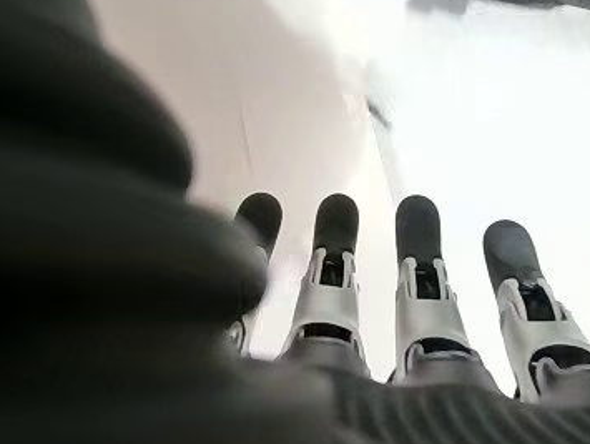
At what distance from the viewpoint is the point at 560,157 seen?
0.49 m

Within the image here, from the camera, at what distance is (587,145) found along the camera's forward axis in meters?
0.48

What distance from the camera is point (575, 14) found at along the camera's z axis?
1.530 feet

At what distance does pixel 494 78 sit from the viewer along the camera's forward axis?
49.4 cm

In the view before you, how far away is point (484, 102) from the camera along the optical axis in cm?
49.9

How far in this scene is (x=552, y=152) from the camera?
1.610ft

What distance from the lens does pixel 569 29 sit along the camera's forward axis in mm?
469

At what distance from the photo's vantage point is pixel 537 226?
1.662ft

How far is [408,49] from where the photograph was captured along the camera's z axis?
1.671ft
